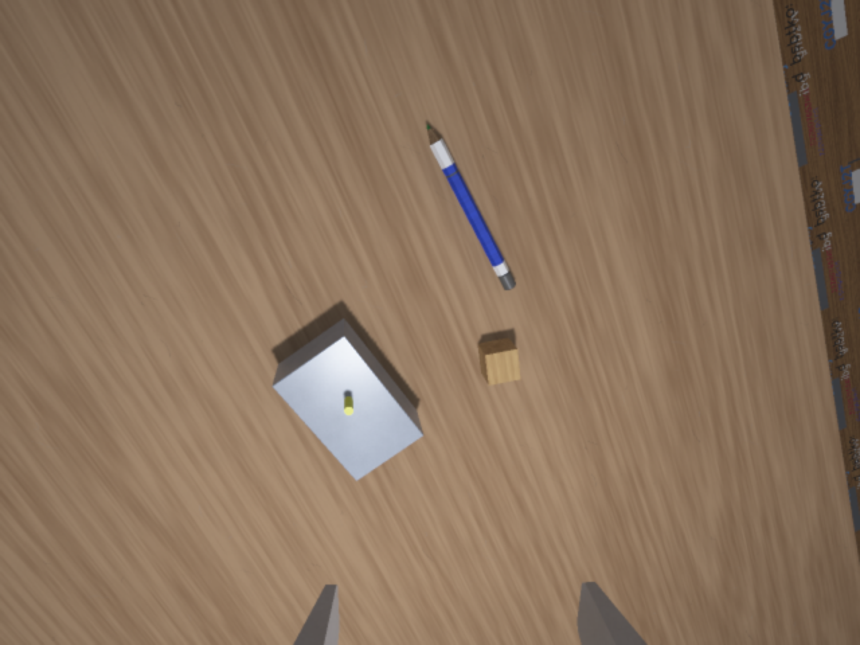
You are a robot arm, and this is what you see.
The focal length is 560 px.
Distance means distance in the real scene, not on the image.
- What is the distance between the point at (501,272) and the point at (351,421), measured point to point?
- 14.8 centimeters
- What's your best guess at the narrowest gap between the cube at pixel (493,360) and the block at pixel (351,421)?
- 5.7 centimeters
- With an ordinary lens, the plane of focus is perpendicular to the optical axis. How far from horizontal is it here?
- 20°
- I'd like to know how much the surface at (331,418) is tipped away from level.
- 0°
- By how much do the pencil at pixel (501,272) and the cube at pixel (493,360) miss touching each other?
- 3.9 centimeters
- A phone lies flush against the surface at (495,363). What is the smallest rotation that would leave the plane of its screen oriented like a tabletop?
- 0°
